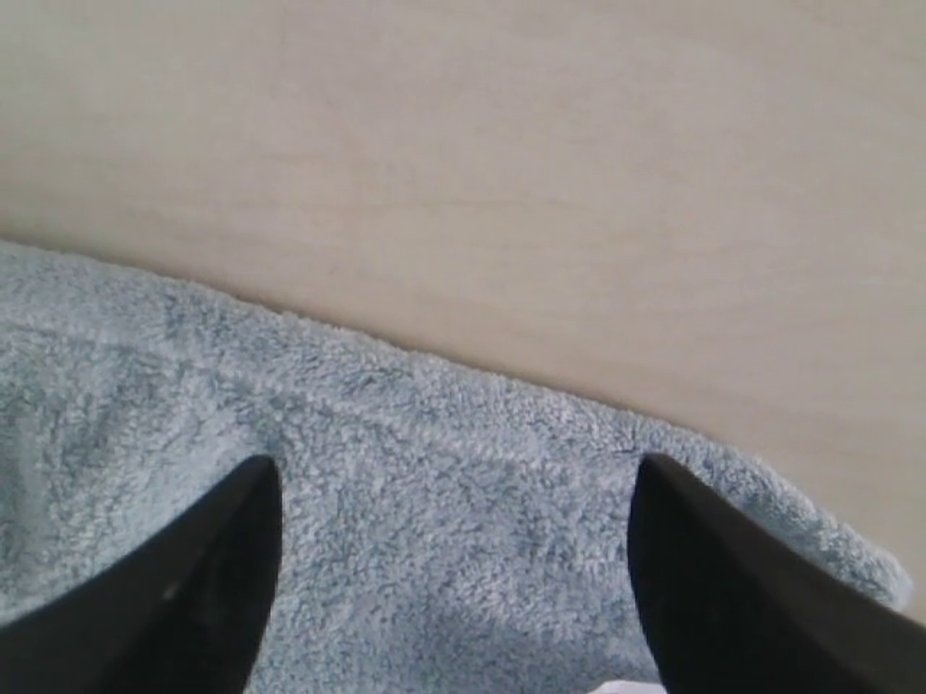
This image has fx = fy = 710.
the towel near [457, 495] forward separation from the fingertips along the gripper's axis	0.049m
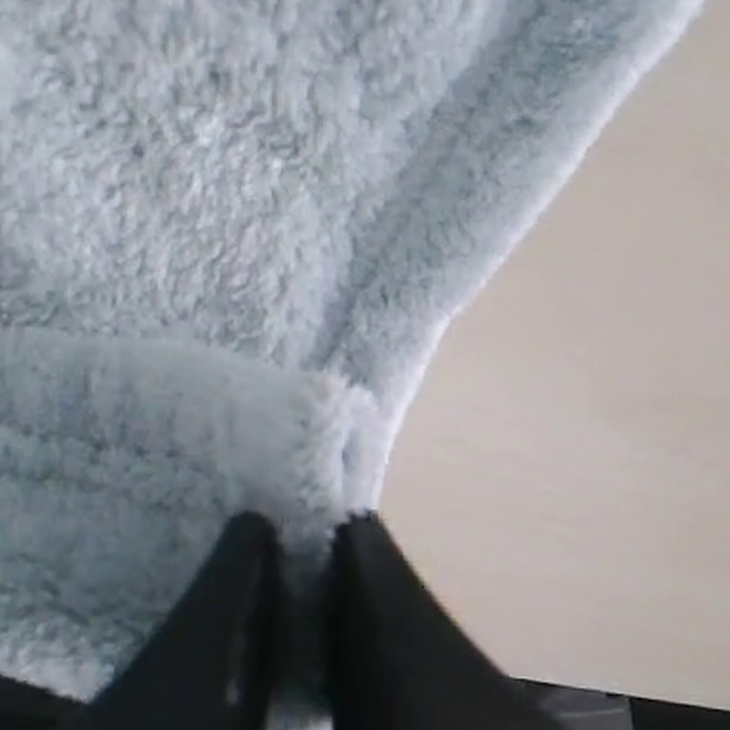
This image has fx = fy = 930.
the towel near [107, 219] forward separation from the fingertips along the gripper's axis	0.030m
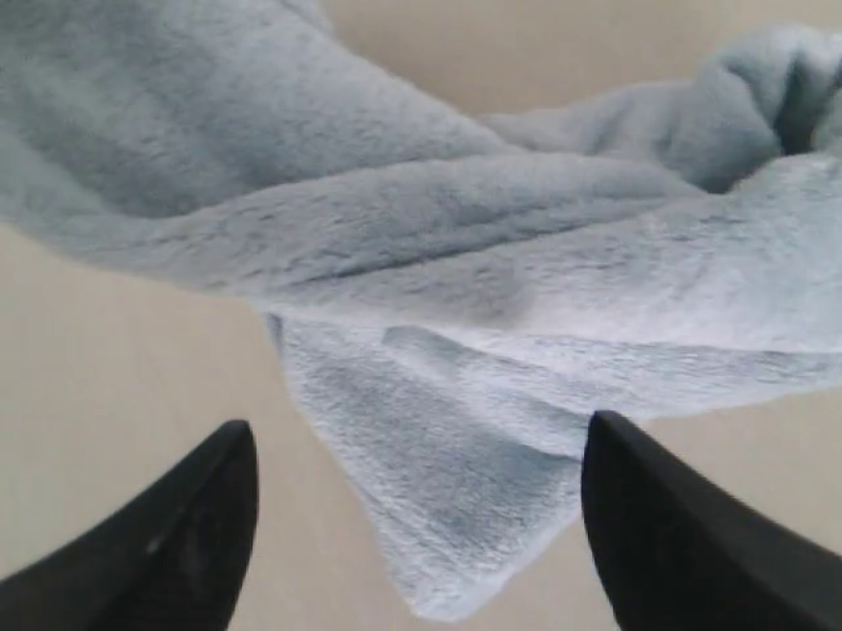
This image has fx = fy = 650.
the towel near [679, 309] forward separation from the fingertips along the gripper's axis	0.058m
